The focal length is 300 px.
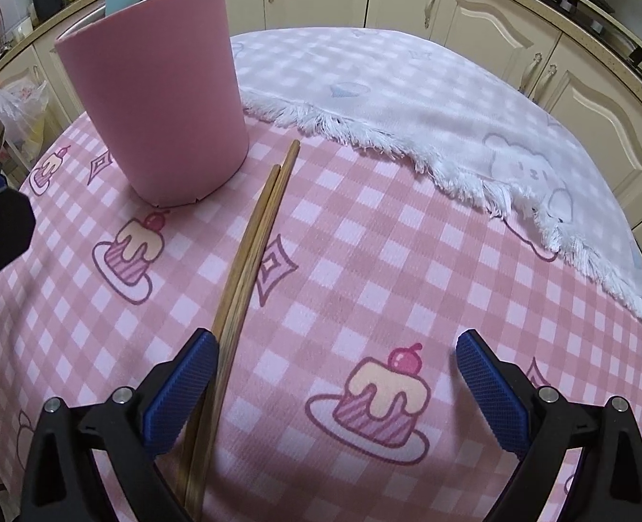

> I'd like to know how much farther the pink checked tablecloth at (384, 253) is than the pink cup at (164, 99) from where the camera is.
Roughly 1.8 in.
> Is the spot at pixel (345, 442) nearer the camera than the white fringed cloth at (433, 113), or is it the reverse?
The spot at pixel (345, 442).
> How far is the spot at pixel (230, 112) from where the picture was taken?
5.1 in, roughly.
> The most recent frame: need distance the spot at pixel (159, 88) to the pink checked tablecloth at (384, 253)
It comes to 4.9 in.
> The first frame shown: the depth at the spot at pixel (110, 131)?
3.9 in from the camera.
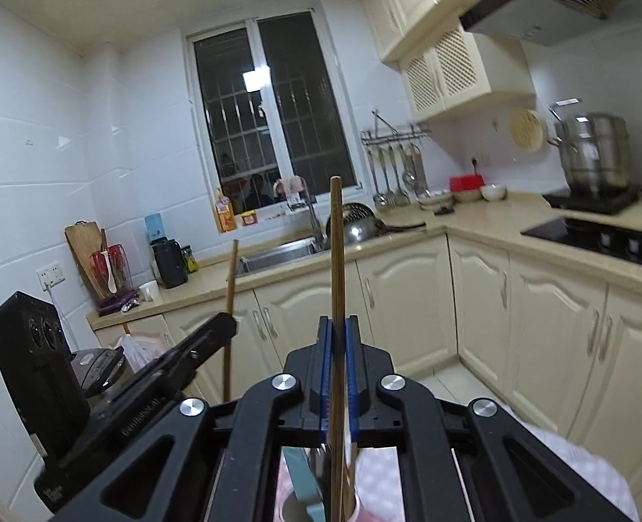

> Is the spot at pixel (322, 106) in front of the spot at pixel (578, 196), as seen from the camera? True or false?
false
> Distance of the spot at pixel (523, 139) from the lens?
43.7 in.
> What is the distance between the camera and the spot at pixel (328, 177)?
Its depth is about 69.1 in.
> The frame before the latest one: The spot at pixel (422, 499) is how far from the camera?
It's 3.6 in away.
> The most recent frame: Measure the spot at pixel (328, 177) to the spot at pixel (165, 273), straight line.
The distance is about 42.7 in.
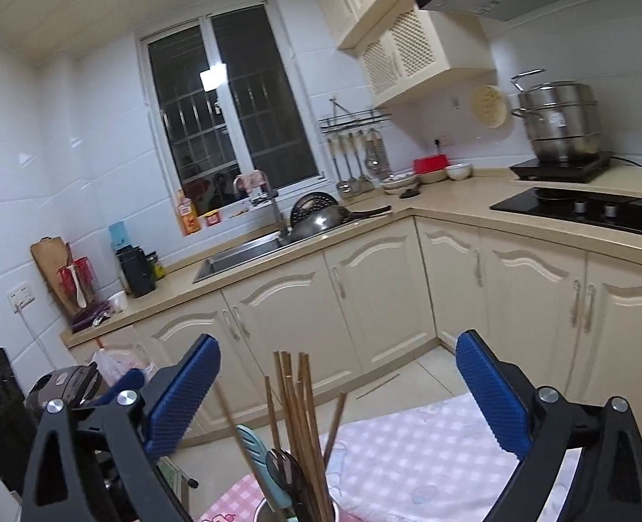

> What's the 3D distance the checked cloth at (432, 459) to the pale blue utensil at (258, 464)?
~8.5 in
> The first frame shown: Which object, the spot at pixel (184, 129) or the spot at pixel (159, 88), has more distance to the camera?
The farther one is the spot at pixel (184, 129).
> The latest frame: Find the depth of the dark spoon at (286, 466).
7.9 in.
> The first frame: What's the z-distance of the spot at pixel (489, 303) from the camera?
It's roughly 5.0 in from the lens.
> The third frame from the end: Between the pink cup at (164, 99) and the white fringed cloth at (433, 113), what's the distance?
It comes to 6.8 in.
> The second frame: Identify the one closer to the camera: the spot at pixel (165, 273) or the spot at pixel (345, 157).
Looks like the spot at pixel (165, 273).
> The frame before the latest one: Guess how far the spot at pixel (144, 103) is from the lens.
Roughly 53.6 in.
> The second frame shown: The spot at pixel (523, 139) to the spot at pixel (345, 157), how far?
Looks like 41.4 in.
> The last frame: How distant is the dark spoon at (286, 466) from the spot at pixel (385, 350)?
approx 48.7 in
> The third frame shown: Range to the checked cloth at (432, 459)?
The camera is 11.4 in from the checked cloth at (432, 459).
